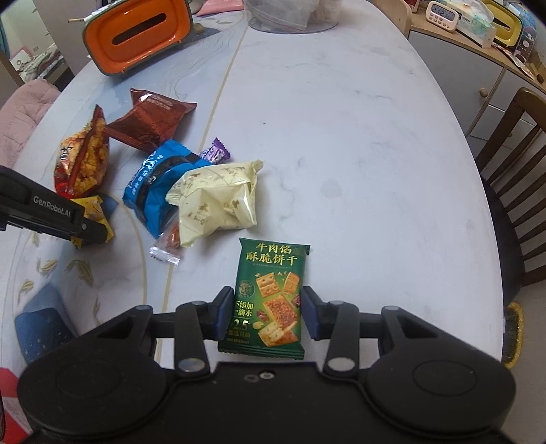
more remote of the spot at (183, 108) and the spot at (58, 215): The spot at (183, 108)
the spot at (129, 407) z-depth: 0.04 metres
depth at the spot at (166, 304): 0.19 metres
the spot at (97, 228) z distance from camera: 0.18 metres
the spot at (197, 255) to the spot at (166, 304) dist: 0.05 metres
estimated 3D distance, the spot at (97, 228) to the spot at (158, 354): 0.12 metres
